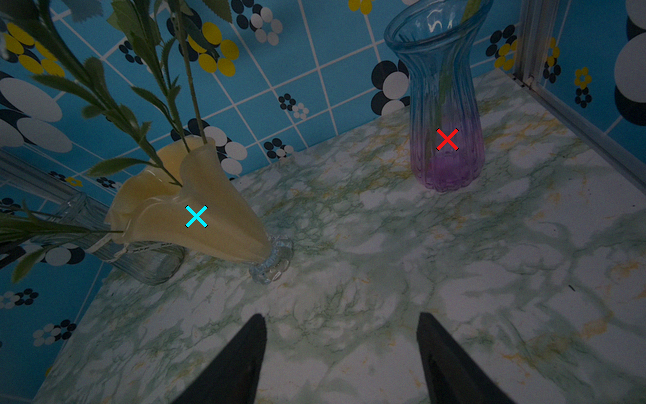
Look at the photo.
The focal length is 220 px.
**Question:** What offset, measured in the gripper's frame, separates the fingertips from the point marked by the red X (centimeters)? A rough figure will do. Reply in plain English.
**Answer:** The gripper-frame move from the fingertips to the point marked by the red X is 15 centimetres to the right, 2 centimetres up and 25 centimetres forward.

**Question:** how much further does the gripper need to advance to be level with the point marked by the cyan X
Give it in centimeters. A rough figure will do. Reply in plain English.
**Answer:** For the fingertips to be even with the point marked by the cyan X, the arm must advance 16 centimetres.

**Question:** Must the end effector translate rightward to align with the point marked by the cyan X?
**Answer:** no

